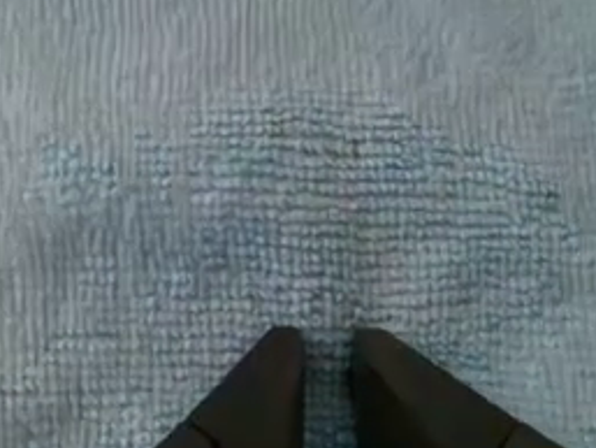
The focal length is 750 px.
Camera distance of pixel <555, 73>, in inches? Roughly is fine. about 5 in
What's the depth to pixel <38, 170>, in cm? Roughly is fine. about 12 cm
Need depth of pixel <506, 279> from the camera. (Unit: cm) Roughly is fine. about 12 cm
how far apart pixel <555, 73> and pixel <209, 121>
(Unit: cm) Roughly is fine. about 6 cm
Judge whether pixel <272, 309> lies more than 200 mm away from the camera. no
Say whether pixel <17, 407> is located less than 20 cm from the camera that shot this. yes
